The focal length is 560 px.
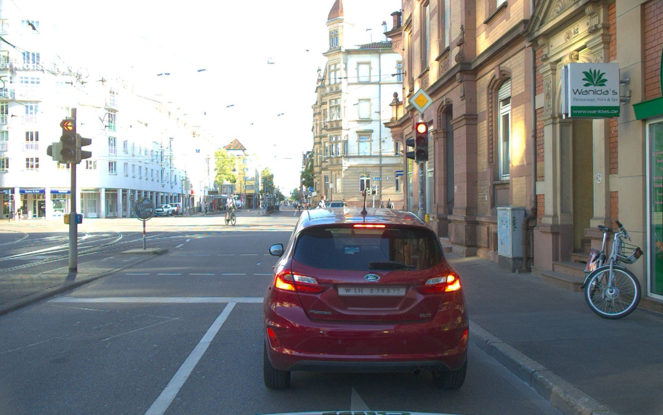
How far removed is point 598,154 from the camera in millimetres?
8706

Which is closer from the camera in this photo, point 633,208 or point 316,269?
point 316,269

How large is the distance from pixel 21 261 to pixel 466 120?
12.1 meters

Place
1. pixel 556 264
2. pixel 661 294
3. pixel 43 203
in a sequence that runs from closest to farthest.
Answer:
1. pixel 661 294
2. pixel 556 264
3. pixel 43 203

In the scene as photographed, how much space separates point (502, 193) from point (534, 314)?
6.34 meters

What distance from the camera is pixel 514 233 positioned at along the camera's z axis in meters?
11.3

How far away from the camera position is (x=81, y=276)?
35.9 feet

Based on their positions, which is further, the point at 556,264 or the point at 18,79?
the point at 18,79

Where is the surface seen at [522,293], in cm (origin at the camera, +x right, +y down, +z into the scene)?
(294, 134, 883)

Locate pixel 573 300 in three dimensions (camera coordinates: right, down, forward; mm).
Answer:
(3401, 1320, 8004)

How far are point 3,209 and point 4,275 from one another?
62.3 metres

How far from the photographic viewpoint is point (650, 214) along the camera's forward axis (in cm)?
744

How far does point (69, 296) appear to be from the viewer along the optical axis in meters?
9.04

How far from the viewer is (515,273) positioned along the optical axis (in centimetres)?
1113

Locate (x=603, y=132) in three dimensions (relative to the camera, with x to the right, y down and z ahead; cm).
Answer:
(412, -105, 861)

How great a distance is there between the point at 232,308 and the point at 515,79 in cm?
776

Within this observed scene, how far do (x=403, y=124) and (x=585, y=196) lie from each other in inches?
570

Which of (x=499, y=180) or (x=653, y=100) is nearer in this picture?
(x=653, y=100)

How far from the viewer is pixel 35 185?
61.3 metres

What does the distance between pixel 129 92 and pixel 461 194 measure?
6577 centimetres

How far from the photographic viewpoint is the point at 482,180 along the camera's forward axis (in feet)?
46.9

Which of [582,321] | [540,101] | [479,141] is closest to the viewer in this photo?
[582,321]

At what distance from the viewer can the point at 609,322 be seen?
21.8 feet
